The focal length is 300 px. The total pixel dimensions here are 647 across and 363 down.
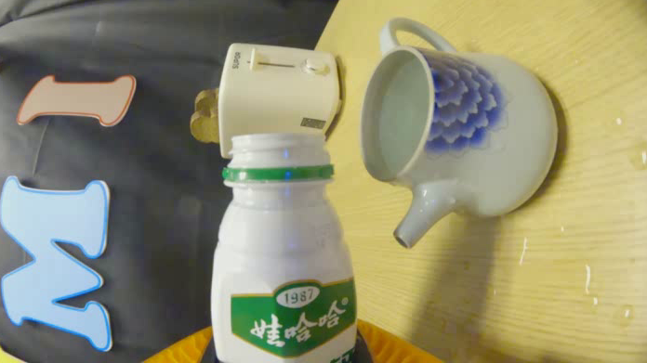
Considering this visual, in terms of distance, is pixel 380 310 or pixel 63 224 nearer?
pixel 380 310

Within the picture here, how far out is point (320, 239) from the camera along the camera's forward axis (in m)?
0.093

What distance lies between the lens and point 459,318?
5.74 inches

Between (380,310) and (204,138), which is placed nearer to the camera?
(380,310)

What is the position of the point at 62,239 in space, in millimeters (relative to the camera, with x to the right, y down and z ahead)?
(-510, 126, 407)

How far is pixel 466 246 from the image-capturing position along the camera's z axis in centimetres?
15.9

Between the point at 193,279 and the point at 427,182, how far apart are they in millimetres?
510

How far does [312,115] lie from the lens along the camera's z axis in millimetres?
390

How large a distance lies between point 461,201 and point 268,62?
1.121ft

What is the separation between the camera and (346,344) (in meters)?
0.097

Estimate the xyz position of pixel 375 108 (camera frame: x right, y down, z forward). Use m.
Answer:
(0.024, -0.038, 0.129)

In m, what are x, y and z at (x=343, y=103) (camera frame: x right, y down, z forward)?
(0.030, -0.122, 0.398)

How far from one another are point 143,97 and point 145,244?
1.150 ft

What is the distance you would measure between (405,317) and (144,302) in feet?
1.598

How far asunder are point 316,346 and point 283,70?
1.204 feet

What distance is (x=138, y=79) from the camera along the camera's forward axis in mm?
528

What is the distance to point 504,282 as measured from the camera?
12.3 centimetres

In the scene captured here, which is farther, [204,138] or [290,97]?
[204,138]

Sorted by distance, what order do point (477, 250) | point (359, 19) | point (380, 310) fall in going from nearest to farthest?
point (477, 250) < point (380, 310) < point (359, 19)

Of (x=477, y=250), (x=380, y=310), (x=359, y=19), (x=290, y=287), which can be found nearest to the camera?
(x=290, y=287)

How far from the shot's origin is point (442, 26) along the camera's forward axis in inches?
7.52

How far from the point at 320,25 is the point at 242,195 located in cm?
66.7

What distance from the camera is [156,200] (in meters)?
0.490
